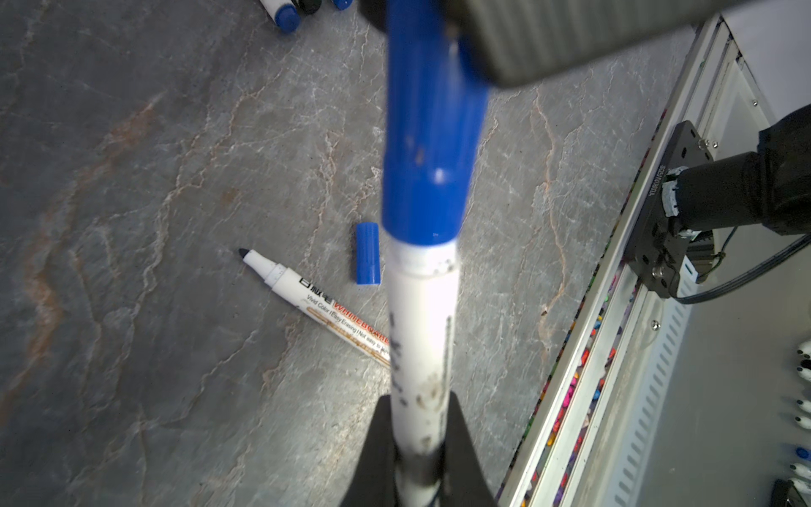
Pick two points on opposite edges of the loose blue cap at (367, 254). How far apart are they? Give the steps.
Physical size ≈ 3.4 cm
Edge pixels: (366, 222), (368, 284)
Apparent size = √((368 - 366)² + (284 - 222)²) = 62 px
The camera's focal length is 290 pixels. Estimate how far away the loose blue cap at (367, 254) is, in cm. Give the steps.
Distance from the camera = focal length × physical size / apparent size = 290 × 3.4 / 62 = 15.9 cm
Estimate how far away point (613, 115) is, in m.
0.287
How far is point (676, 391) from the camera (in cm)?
29.2
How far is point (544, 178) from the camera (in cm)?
24.2
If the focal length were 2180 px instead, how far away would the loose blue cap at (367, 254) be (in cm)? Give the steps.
Distance from the camera = focal length × physical size / apparent size = 2180 × 3.4 / 62 = 119.5 cm
